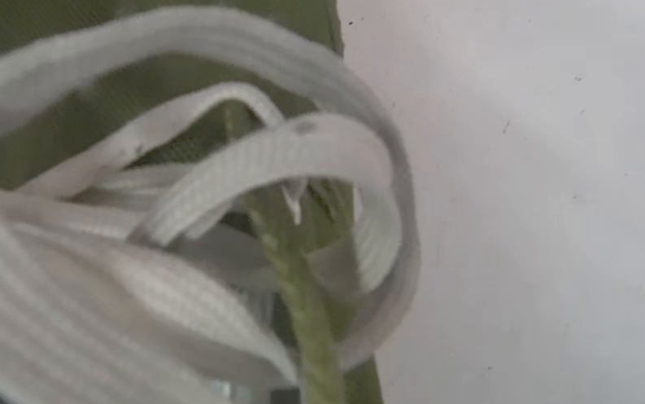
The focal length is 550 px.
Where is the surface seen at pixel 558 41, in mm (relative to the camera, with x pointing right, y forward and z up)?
(93, 260, 63)

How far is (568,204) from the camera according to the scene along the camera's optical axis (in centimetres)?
23.6

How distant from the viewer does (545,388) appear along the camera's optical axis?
211mm

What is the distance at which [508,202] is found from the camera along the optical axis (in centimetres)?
23.0

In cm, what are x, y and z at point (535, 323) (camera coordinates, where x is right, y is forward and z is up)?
(7.0, 21.7, -4.0)

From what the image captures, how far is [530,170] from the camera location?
9.32 inches

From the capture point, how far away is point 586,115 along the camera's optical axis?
0.251 metres

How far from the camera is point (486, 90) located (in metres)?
0.244

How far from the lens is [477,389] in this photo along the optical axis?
8.07 inches

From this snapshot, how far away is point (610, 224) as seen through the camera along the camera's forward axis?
0.776ft

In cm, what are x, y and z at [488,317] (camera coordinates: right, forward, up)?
(5.4, 21.4, -3.8)

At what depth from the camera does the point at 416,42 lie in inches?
9.63
